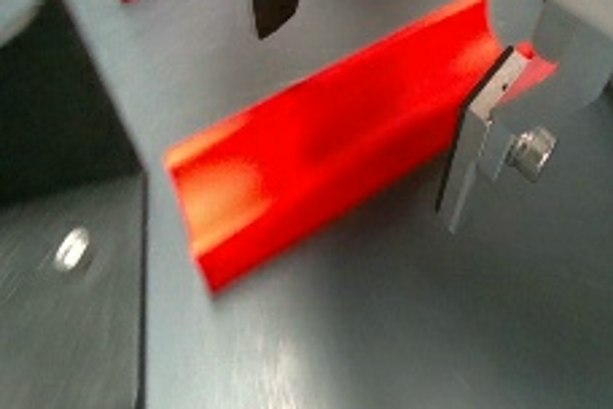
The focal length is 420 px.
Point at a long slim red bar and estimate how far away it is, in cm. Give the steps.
Position in the image: (264, 178)
Edges: (186, 223), (499, 45)
Apparent size = sqrt((499 - 186)^2 + (223 - 45)^2) = 360 px
True size: about 15.0 cm
Depth = focal length * true size / apparent size = 420 * 15.0 / 360 = 17.5 cm
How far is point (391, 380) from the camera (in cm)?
14.0
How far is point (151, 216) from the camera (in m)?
0.170
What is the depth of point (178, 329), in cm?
14.9
